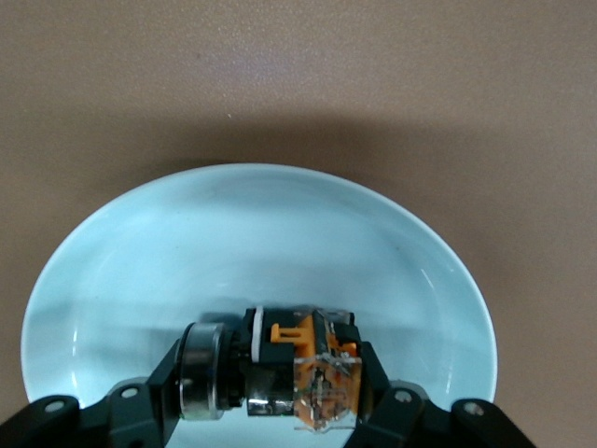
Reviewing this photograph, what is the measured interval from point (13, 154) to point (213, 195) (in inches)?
2.97

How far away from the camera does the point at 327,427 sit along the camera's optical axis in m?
0.130

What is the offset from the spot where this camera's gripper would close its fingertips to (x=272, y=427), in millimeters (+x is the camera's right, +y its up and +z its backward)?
(-2, -35, -5)

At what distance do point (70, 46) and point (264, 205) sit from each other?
83mm

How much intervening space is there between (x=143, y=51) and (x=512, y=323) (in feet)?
0.583

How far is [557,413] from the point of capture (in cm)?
16.8

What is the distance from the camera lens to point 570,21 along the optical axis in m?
0.117

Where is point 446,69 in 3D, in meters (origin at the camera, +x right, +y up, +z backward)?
(0.049, 0.053, -0.122)

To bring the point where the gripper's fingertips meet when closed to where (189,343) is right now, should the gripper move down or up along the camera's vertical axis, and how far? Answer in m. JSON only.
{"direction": "up", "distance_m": 0.018}

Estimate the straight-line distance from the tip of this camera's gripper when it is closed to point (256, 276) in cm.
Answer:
4.5

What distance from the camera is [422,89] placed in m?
0.124

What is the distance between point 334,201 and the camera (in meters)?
0.125

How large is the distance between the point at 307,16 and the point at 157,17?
4.9cm

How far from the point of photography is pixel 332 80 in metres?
0.123

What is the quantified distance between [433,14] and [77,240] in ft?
0.459

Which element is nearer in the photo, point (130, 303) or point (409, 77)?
point (409, 77)

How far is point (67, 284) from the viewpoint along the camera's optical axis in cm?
13.2

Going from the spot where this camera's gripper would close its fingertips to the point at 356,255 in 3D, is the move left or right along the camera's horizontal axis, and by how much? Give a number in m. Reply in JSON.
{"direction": "right", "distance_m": 0.032}

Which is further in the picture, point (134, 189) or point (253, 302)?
point (253, 302)

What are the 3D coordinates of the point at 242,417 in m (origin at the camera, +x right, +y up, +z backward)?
(-0.027, -0.089, -0.167)

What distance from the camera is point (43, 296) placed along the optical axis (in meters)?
0.129

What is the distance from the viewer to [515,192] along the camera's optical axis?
135 mm

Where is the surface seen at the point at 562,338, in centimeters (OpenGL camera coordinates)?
(11.4, -4.9, -15.5)

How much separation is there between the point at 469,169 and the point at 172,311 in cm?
12.9
